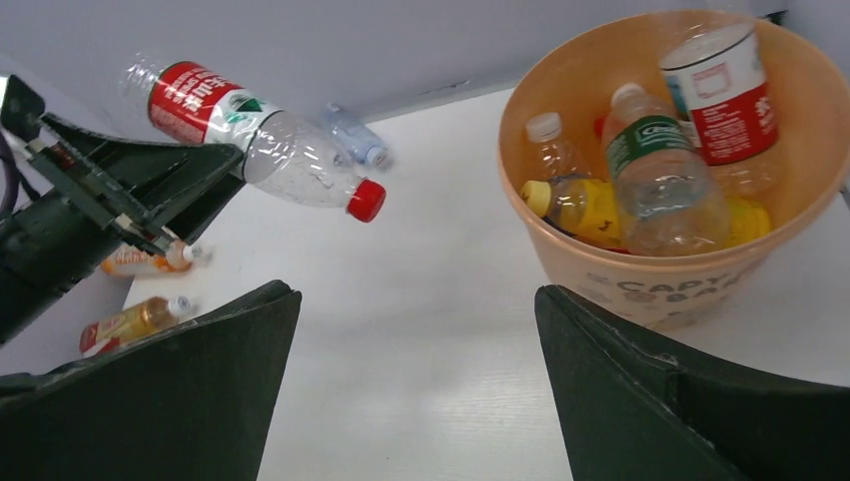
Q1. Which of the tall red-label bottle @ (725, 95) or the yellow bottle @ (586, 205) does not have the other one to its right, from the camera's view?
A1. the tall red-label bottle

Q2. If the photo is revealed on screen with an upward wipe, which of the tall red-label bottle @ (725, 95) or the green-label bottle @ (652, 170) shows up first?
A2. the green-label bottle

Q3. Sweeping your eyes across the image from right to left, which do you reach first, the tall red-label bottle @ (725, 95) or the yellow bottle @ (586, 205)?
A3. the tall red-label bottle

